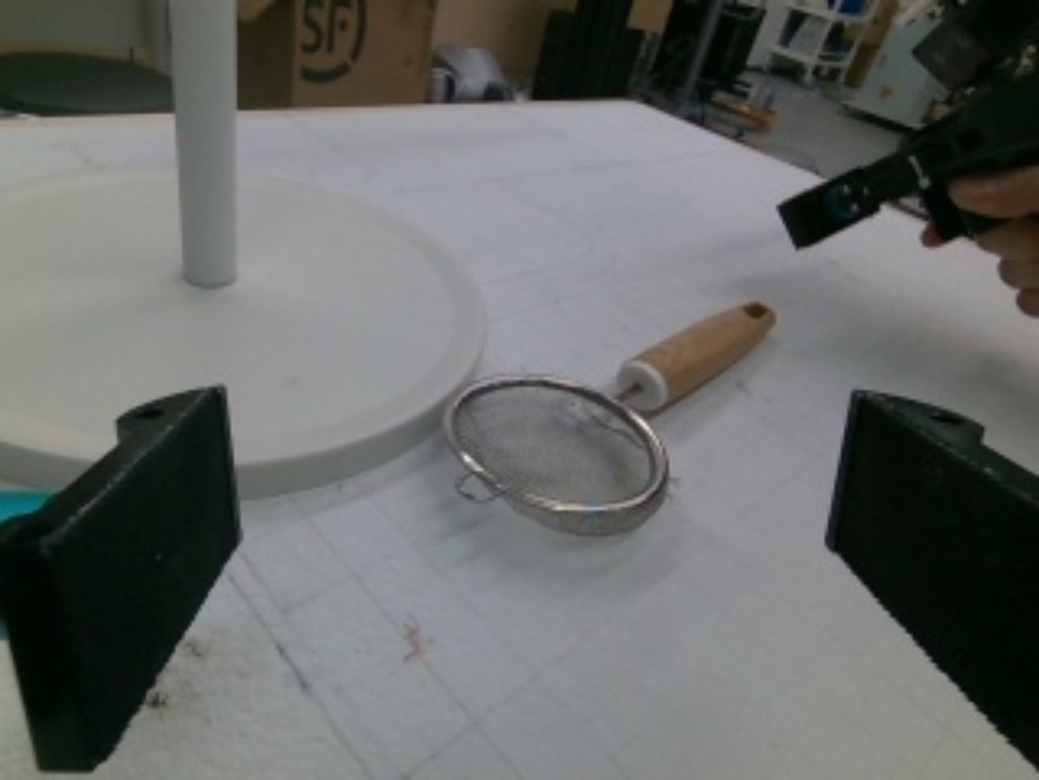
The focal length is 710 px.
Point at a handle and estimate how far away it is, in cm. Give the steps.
Position in the image: (663, 375)
Endpoints: (685, 329), (709, 374)
Size in pixels = sqrt((709 - 685)**2 + (374 - 329)**2) = 51 px
True size ~ 2.0 cm
Depth = focal length * true size / size in pixels = 710 * 2.0 / 51 = 27.8 cm
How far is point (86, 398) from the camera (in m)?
0.20
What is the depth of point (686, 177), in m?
0.53
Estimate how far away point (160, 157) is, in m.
0.37
